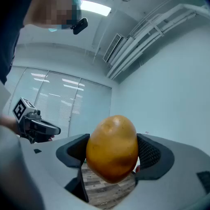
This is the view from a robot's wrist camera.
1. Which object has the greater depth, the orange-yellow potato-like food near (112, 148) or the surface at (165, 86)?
the surface at (165, 86)
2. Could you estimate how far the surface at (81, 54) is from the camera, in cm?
That's 204.9 cm.
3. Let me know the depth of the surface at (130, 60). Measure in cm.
141.3 cm, roughly.
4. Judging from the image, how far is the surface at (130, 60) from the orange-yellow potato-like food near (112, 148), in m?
Around 1.989 m, point to point.
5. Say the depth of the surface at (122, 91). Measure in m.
2.022 m.
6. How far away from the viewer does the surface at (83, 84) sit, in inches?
Roughly 74.4 in from the viewpoint.
